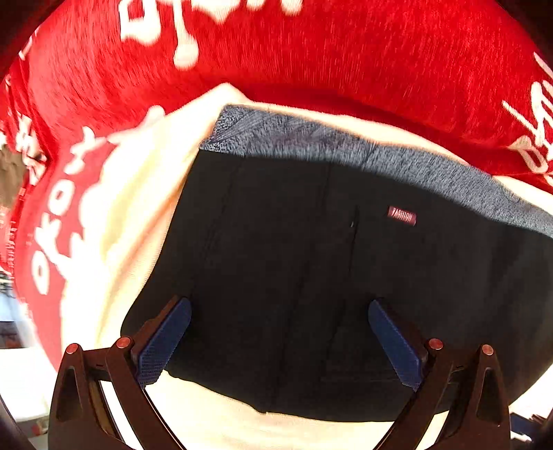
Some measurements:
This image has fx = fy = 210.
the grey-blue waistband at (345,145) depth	5.8 in
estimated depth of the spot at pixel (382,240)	5.0 in
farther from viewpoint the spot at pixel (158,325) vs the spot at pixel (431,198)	The spot at pixel (431,198)
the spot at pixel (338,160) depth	5.8 in
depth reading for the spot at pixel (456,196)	5.2 in
